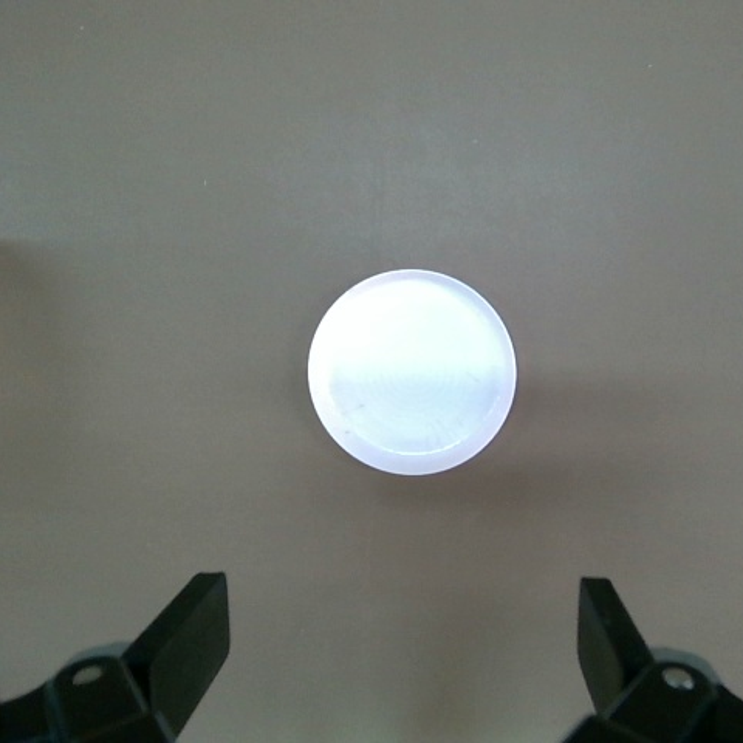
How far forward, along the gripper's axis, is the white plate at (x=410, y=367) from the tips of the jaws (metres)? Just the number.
0.380
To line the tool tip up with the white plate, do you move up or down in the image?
up
